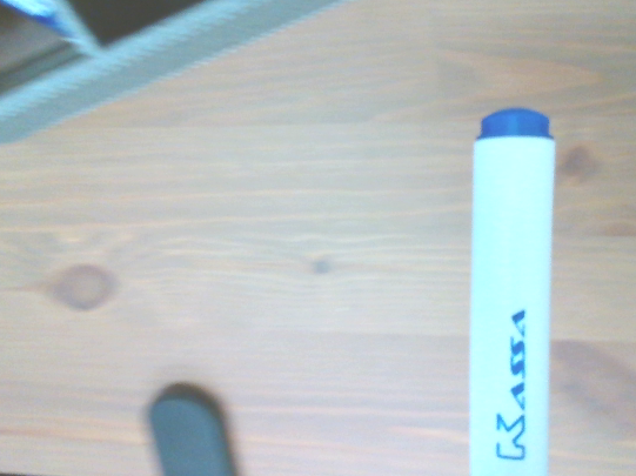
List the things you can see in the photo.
A white marker with a blue end, a dark rounded object, and part of a grey tray or box on a wooden surface.
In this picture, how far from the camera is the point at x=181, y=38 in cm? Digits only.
22.2
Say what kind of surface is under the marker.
A wooden surface
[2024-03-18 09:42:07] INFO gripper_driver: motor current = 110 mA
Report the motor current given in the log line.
110 mA
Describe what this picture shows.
A slightly blurry view of a wooden surface with a white and blue Kassa marker on the right, a dark rounded object at the bottom, and the edge of a grey compartmented container at the top left.
